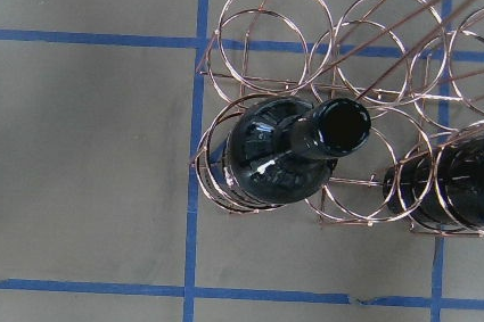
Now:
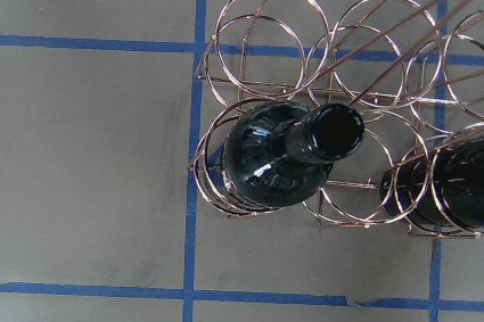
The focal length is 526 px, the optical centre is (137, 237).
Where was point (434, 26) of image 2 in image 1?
[440, 22]
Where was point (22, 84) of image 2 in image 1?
[22, 79]
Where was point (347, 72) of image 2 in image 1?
[351, 68]
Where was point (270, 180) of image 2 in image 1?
[274, 176]
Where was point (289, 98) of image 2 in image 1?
[292, 94]
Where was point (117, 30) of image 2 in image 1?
[119, 24]
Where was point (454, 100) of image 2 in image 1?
[459, 97]
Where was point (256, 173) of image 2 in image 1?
[260, 169]
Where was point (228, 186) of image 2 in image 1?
[230, 182]
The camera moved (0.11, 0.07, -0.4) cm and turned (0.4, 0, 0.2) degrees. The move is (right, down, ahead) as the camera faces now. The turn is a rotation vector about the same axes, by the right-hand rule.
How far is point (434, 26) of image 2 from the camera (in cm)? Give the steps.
Same point in image 1: (440, 22)
Lens distortion: small
Without the rotation = (440, 22) rotated by (-0.4, 0, -0.2) degrees = (438, 25)
Shift in x = 438 − 434 = 4 px, too small to triangulate
Depth by eye ≈ 49.8 cm
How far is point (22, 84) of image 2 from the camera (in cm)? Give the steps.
Same point in image 1: (22, 79)
Lens distortion: small
Without the rotation = (22, 79) rotated by (-0.4, 0, -0.2) degrees = (22, 83)
Shift in y = 83 − 84 = -1 px, too small to triangulate
Depth by eye ≈ 50.8 cm
